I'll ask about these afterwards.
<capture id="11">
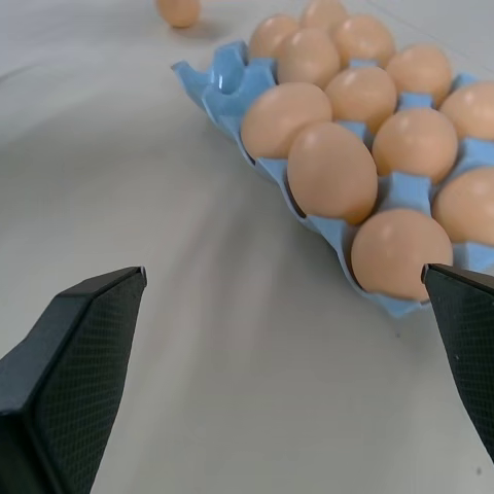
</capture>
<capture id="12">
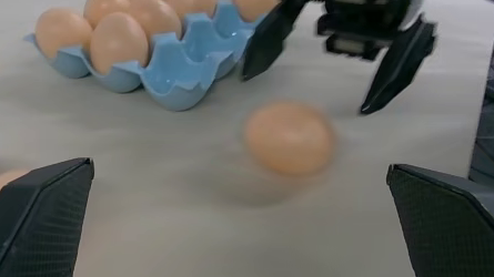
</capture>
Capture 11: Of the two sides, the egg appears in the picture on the right.
